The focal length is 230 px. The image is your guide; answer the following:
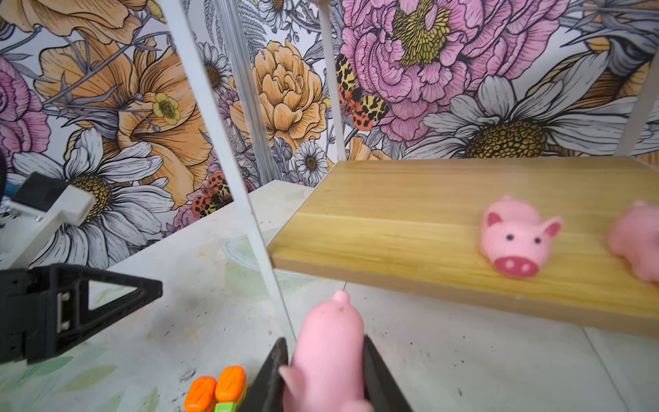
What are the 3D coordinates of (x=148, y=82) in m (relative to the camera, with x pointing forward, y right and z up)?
(0.516, -0.392, 0.282)

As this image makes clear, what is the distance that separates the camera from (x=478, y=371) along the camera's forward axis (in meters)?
0.236

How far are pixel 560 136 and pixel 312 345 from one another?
0.455 m

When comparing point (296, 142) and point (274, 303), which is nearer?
point (274, 303)

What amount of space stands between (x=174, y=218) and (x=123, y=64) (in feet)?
1.087

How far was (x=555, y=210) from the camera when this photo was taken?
0.549 feet

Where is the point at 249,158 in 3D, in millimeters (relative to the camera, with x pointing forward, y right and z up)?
(752, -242, 178)

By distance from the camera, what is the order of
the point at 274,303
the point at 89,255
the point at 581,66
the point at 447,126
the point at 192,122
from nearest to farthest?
the point at 274,303 → the point at 581,66 → the point at 447,126 → the point at 89,255 → the point at 192,122

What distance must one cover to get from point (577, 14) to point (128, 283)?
22.46 inches

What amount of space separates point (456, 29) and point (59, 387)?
2.332 ft

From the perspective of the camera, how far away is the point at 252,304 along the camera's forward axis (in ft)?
1.146

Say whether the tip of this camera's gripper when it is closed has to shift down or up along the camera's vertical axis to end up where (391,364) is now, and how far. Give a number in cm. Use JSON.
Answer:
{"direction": "down", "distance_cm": 10.0}

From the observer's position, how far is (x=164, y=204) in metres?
0.592

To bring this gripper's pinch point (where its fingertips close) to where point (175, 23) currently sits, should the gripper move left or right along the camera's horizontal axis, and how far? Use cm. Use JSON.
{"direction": "left", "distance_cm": 6.7}

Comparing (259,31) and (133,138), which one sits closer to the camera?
(133,138)

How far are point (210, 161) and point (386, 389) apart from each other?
710 millimetres

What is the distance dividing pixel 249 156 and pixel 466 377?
729 mm

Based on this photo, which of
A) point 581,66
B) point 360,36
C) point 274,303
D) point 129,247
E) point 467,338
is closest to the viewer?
point 274,303

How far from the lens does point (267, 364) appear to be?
7.7 centimetres

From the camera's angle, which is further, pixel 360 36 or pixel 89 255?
pixel 89 255

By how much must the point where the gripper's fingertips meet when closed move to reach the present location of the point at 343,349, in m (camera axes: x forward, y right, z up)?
(-0.014, 0.008, 0.007)

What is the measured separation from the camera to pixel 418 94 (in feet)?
1.394

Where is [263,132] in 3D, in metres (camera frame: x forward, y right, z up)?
(0.740, -0.193, 0.255)

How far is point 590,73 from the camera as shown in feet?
0.961

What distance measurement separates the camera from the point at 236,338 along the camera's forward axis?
12.06 inches

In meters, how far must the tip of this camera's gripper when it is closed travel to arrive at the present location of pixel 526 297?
0.105

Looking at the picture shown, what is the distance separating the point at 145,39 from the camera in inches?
19.63
